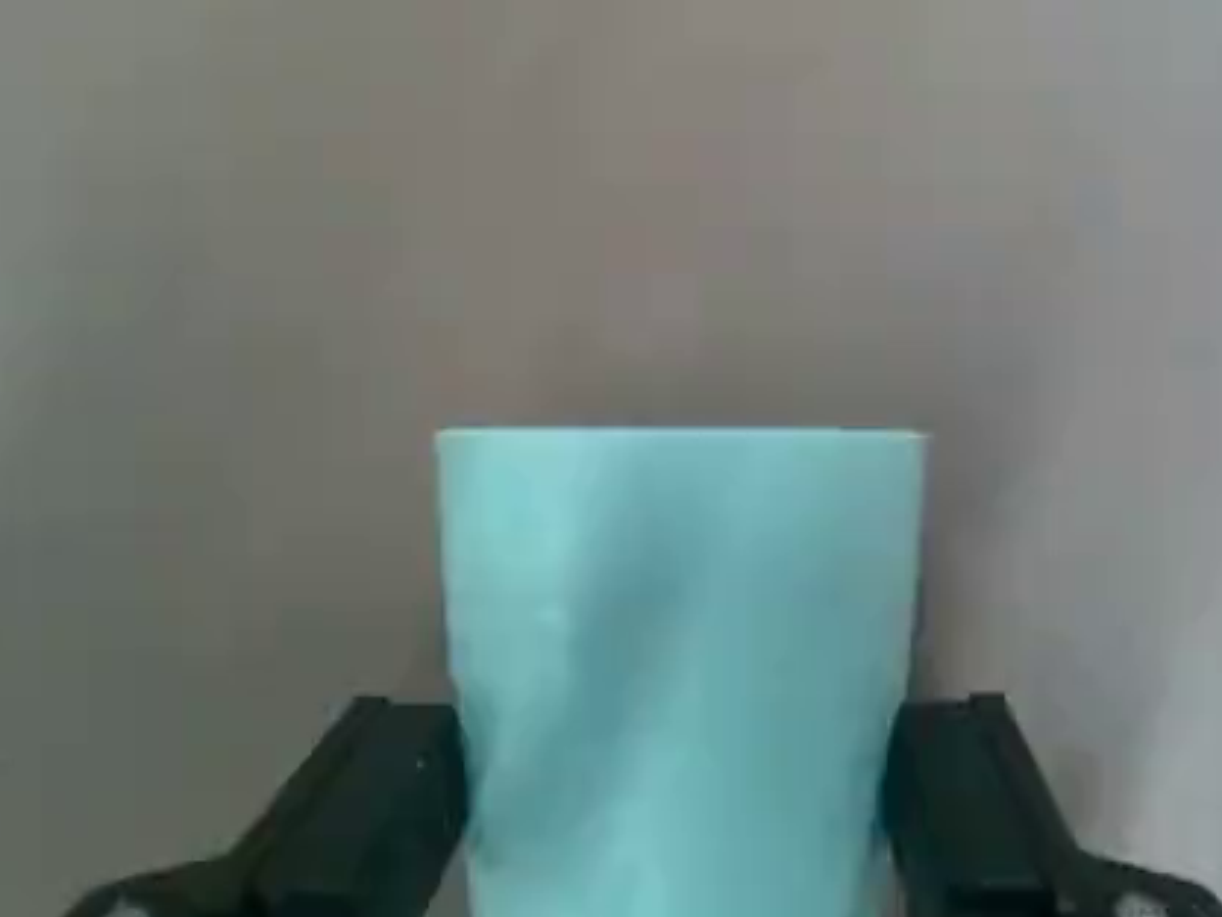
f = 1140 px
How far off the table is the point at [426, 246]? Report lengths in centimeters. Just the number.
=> 0.0
